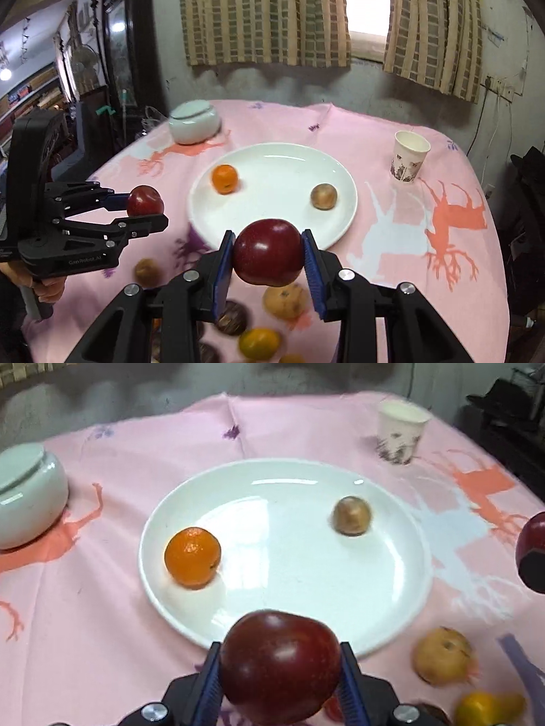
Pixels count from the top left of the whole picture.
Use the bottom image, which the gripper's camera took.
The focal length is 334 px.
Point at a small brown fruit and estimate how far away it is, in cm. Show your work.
Pixel: (350, 515)
Edges: (332, 511), (372, 521)
Apparent span = sqrt((372 - 332)^2 + (521 - 511)^2) = 41 px
Real span ≈ 4.0 cm
Depth = focal length * real span / apparent span = 334 * 4.0 / 41 = 32.6 cm
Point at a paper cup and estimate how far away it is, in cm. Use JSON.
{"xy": [402, 437], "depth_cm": 39.3}
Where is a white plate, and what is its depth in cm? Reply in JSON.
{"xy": [295, 595], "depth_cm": 27.4}
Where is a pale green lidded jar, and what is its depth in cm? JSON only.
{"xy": [18, 501], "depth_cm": 26.8}
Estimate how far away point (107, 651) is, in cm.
22.6
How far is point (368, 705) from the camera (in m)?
0.083
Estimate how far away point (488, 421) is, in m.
1.052
